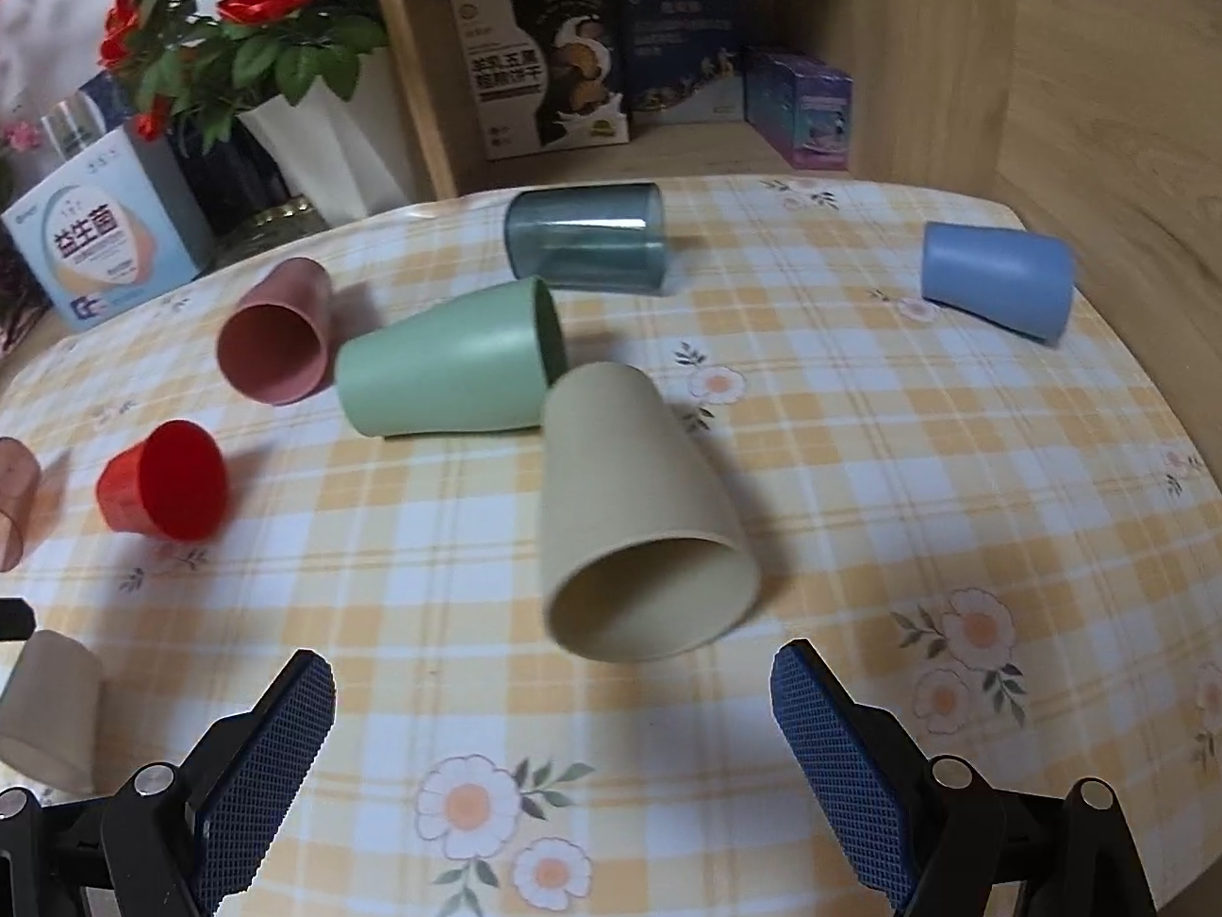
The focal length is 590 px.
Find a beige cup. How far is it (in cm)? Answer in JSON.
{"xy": [648, 567], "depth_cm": 22.5}
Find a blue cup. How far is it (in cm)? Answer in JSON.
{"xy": [1009, 277], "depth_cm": 25.8}
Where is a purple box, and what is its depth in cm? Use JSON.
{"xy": [794, 94], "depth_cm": 44.8}
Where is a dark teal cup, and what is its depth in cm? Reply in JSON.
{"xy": [601, 239], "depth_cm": 32.2}
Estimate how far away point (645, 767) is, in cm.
18.6
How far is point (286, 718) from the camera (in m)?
0.089
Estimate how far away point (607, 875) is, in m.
0.165
